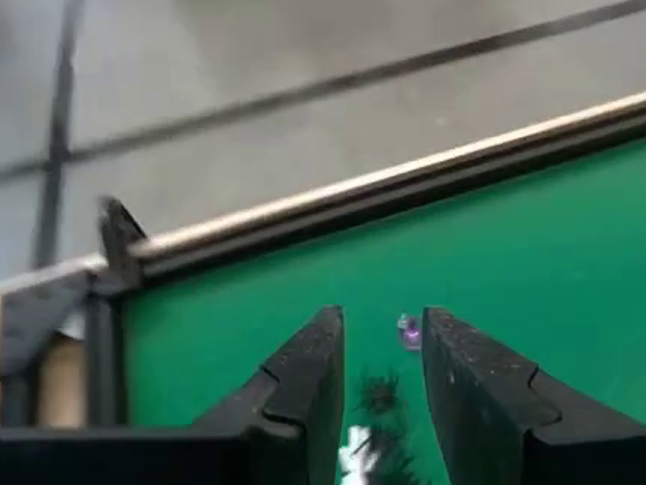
The distance between the lens and the spot at x=169, y=61 is 185.6 cm.
The estimated depth of the spot at x=512, y=15 from the camera is 171.3 cm.
By my estimate, the spot at x=458, y=361 is 8.0 cm from the camera.
The spot at x=422, y=415 appears at a camera distance of 26.7 cm.
Measured from the camera, the farther of the spot at x=200, y=18 and the spot at x=334, y=299 is the spot at x=200, y=18.
